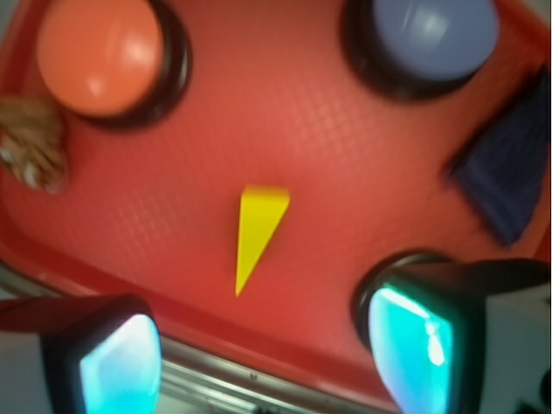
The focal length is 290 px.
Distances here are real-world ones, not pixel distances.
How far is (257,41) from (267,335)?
0.19 m

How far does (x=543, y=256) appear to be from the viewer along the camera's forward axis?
0.563ft

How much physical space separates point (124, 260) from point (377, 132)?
7.13 inches

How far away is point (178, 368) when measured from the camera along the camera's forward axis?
19.1 cm

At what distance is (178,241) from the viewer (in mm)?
185

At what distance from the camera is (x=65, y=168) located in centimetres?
17.1

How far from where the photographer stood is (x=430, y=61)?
5.07 inches

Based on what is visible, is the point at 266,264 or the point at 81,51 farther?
the point at 266,264

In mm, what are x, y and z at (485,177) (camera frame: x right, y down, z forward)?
(132, -20, 160)

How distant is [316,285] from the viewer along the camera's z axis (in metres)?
0.18

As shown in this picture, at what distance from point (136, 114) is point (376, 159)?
0.14 meters

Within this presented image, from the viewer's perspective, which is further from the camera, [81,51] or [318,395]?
[318,395]

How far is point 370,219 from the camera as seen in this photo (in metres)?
0.17

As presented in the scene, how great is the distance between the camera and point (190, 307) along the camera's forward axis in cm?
19.3

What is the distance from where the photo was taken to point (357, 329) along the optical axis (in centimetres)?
18.7

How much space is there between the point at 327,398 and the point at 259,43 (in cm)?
23.4

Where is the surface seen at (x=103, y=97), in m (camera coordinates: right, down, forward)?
(-0.083, -0.060, 0.144)

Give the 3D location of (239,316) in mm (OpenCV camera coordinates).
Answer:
(-15, 72, 192)

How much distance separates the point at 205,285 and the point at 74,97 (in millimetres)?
134

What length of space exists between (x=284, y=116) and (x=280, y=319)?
13.0 centimetres

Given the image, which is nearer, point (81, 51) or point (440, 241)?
point (81, 51)
